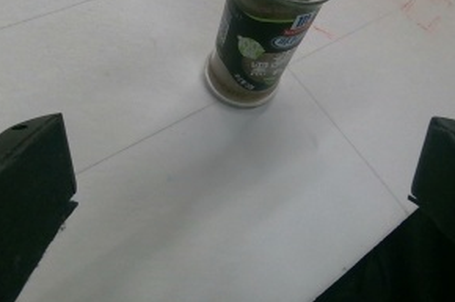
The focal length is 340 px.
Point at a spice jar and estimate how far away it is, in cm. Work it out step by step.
Position in the image: (272, 35)
Endpoints: (226, 0), (298, 45)
Apparent size = √((298 − 226)² + (45 − 0)²) = 85 px
Physical size ≈ 3.5 cm
Distance = focal length × physical size / apparent size = 340 × 3.5 / 85 = 14.0 cm
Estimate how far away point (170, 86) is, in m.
0.183
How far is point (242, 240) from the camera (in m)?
0.157
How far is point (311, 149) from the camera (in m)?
0.184
